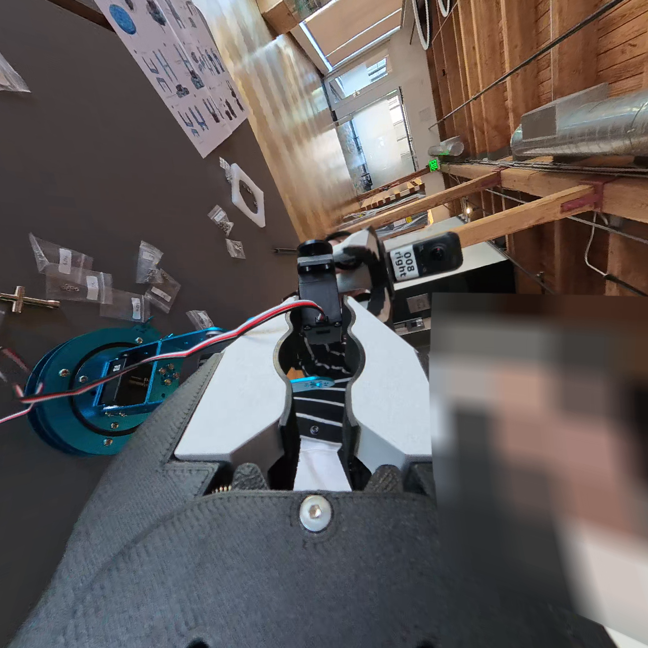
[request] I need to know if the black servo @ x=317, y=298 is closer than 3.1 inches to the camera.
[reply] nope
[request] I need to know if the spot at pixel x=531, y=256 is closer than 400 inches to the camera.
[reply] yep
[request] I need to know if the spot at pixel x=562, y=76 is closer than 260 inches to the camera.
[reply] yep
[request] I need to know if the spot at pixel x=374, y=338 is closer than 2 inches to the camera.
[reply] nope
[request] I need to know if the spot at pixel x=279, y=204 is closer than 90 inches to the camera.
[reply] yep
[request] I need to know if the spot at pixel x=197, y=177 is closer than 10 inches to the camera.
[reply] nope
